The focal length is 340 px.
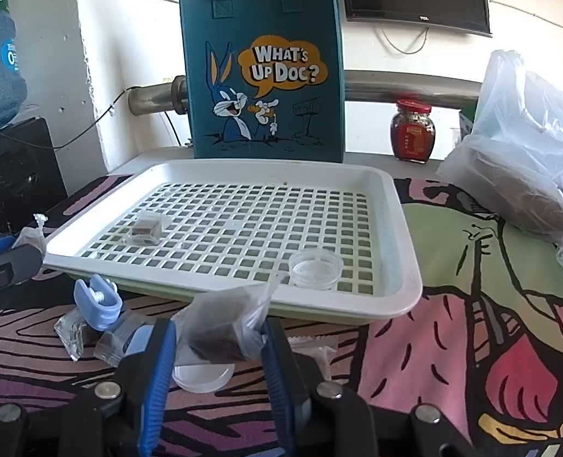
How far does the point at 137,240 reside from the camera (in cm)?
29.3

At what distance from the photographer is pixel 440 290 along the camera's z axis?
248mm

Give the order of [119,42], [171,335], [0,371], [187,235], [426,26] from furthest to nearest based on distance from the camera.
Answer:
[426,26]
[119,42]
[187,235]
[0,371]
[171,335]

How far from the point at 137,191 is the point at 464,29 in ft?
5.35

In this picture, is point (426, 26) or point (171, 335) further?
point (426, 26)

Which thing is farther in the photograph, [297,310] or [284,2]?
[284,2]

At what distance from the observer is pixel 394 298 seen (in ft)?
0.63

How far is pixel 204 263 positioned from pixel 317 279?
94 mm

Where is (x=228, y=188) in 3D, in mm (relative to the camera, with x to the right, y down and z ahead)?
(-65, -50, 408)

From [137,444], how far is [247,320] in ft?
0.20

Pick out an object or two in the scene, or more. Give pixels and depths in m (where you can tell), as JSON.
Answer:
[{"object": "clear dish lid", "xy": [204, 376]}, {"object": "tray", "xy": [408, 292], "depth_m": 0.197}, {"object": "blue clip", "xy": [98, 303], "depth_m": 0.183}, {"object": "darker brown block", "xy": [223, 333], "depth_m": 0.113}]

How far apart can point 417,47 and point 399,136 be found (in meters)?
1.20

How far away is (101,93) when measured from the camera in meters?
0.52

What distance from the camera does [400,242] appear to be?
0.25 m

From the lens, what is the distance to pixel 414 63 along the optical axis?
4.628 ft

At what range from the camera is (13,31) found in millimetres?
361

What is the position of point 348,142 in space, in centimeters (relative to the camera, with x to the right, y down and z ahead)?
(35.2, -43.2, 164.1)

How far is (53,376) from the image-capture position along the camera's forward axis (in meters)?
0.17
